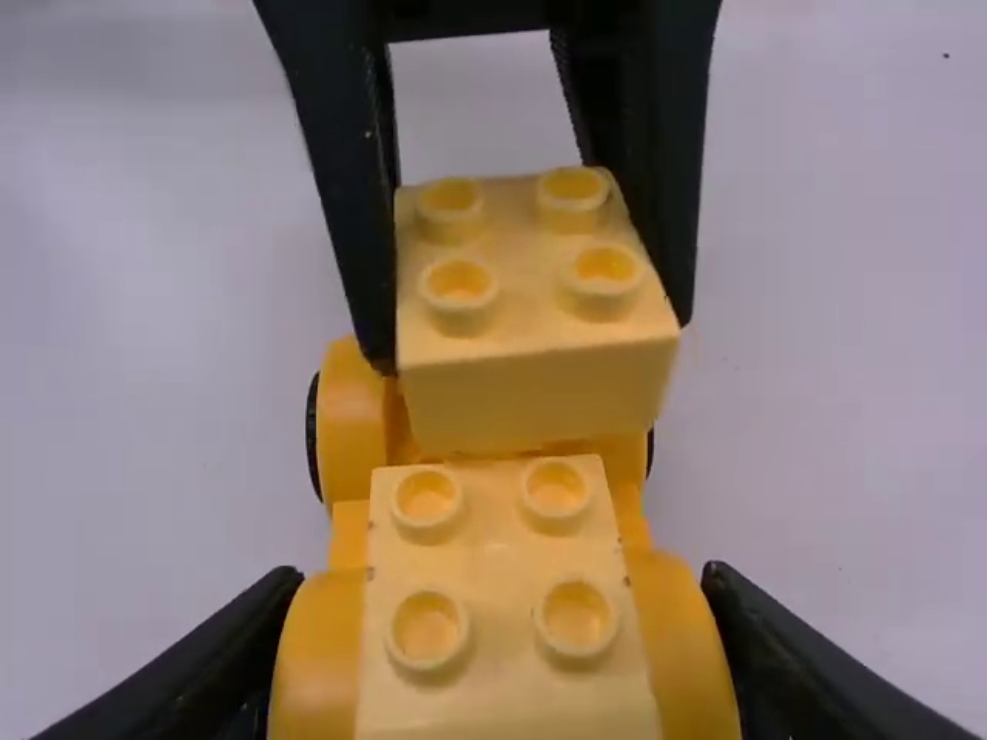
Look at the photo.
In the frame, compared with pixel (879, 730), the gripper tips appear higher.
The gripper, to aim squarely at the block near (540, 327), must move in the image up.
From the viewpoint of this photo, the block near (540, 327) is 71 mm away.
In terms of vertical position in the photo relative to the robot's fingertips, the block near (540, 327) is further up.
